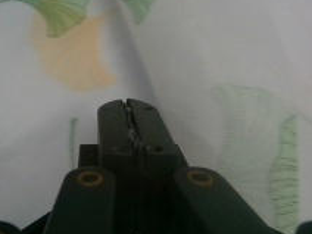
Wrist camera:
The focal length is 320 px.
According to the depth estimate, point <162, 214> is 8.0 centimetres from the camera.
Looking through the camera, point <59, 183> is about 11.5 centimetres away.
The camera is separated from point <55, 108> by 12.6 centimetres.
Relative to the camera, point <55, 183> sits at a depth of 11.5 centimetres.
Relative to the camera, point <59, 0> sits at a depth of 14.5 centimetres.
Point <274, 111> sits 14.1 centimetres from the camera.
